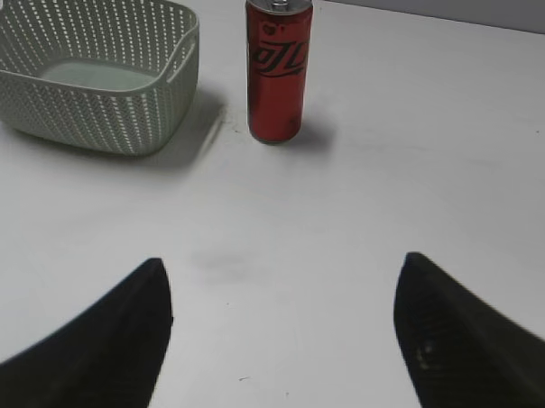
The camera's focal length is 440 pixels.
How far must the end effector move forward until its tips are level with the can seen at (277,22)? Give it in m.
About 0.272 m, forward only.
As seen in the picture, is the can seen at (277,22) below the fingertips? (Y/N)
N.
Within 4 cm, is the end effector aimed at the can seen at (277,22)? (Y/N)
N
